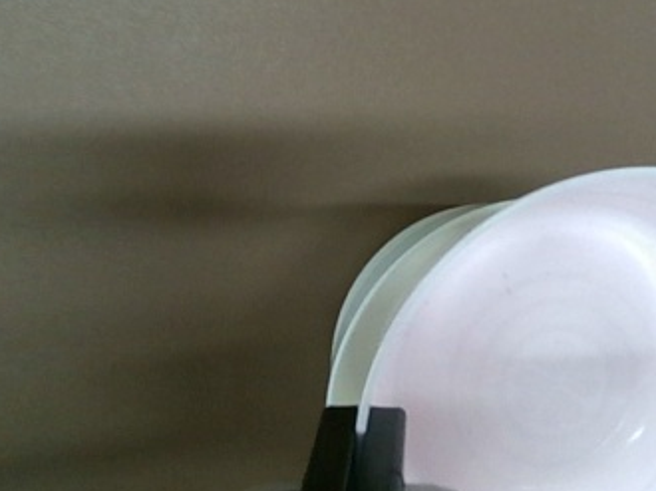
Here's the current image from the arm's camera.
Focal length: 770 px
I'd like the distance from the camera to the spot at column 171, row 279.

25.0 cm

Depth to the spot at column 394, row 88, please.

24.9 cm

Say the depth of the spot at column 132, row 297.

24.9 cm

